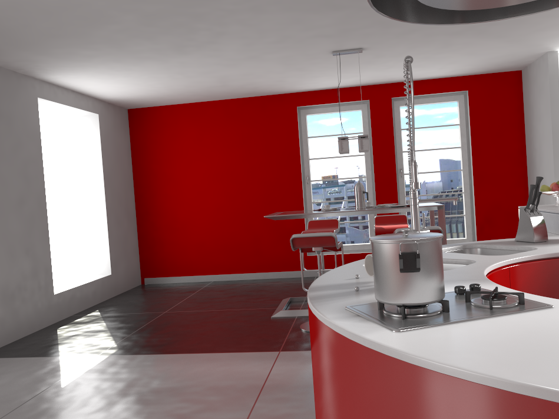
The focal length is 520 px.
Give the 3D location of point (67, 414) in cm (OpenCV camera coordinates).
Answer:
(-125, 121, 309)

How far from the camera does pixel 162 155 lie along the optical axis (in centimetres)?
763

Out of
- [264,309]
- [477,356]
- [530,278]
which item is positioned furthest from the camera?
[264,309]

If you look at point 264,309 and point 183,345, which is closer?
point 183,345

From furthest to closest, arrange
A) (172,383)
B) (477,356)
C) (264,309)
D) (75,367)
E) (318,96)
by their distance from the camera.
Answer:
(318,96), (264,309), (75,367), (172,383), (477,356)

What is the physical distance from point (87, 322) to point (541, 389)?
5341mm

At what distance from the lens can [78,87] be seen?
19.9 ft

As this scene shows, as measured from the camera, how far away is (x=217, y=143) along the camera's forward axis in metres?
7.50

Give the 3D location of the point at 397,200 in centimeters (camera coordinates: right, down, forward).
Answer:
(161, -12, 716)

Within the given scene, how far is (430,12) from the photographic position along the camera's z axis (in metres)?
1.43

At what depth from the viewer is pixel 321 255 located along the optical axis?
619cm

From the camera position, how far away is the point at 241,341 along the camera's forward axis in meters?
4.38

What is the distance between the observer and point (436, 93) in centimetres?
704

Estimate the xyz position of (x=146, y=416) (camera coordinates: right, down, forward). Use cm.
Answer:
(-75, 118, 298)

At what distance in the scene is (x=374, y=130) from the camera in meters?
7.16

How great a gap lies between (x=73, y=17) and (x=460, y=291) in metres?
3.49

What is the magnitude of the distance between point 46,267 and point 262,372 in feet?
10.0

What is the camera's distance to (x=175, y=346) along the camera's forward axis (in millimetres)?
4364

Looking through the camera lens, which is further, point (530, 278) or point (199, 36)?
point (199, 36)

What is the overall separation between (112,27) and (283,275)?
169 inches

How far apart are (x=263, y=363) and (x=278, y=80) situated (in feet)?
12.6

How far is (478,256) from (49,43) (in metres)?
3.85

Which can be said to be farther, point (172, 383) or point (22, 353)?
point (22, 353)
